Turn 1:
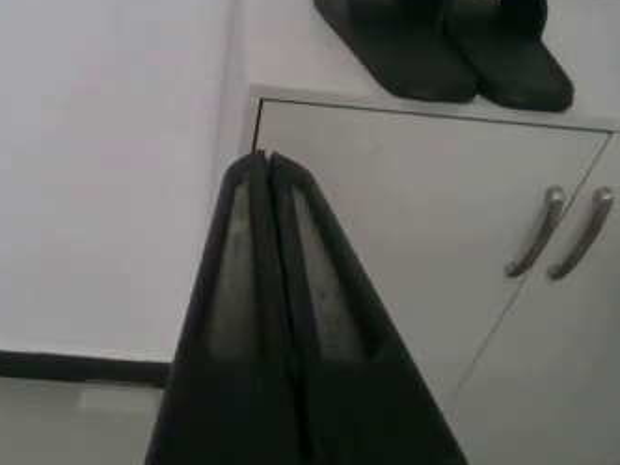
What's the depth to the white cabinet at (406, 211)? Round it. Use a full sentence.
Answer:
The image puts the white cabinet at (406, 211) at a depth of 41 centimetres.
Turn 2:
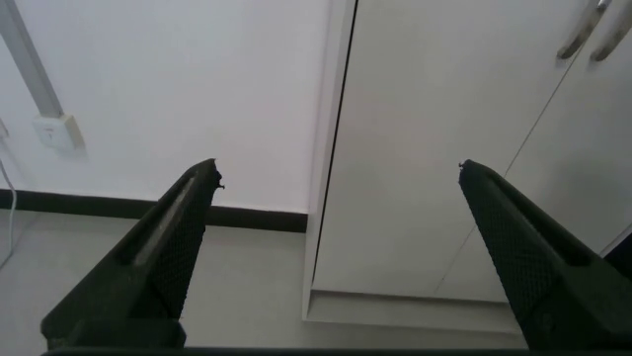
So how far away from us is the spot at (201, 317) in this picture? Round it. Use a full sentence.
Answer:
Relative to the camera, the spot at (201, 317) sits at a depth of 61 centimetres.
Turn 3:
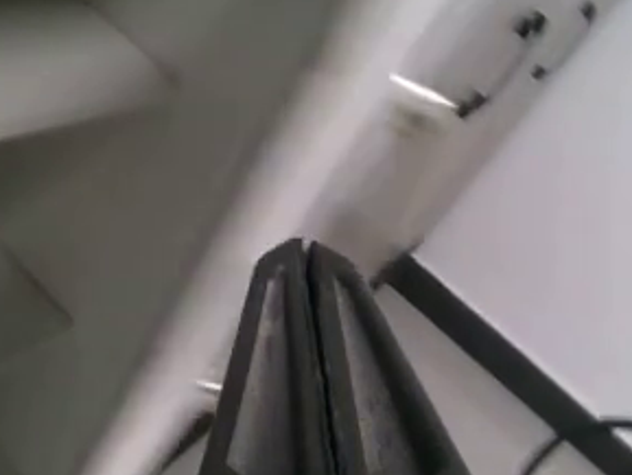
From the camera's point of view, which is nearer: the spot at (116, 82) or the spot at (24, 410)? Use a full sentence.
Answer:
Between the spot at (24, 410) and the spot at (116, 82), the nearer to the camera turns out to be the spot at (116, 82).
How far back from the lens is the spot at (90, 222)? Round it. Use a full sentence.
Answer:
The estimated depth of the spot at (90, 222) from the camera is 30 centimetres.
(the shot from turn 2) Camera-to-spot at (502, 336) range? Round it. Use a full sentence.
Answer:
The spot at (502, 336) appears at a camera distance of 66 centimetres.
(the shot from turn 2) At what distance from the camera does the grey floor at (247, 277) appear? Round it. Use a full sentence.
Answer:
The camera is separated from the grey floor at (247, 277) by 68 centimetres.
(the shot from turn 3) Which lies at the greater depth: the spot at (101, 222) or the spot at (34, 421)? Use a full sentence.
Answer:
Between the spot at (101, 222) and the spot at (34, 421), the object deeper in the scene is the spot at (34, 421).
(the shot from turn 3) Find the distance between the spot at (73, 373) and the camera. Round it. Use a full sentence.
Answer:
In camera coordinates, the spot at (73, 373) has a depth of 33 centimetres.
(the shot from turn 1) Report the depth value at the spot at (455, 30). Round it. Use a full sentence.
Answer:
The camera is separated from the spot at (455, 30) by 40 centimetres.
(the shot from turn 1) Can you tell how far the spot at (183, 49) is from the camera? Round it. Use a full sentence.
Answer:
Looking through the camera, the spot at (183, 49) is about 58 centimetres away.
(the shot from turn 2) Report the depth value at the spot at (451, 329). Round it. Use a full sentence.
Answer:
The distance between the lens and the spot at (451, 329) is 66 centimetres.
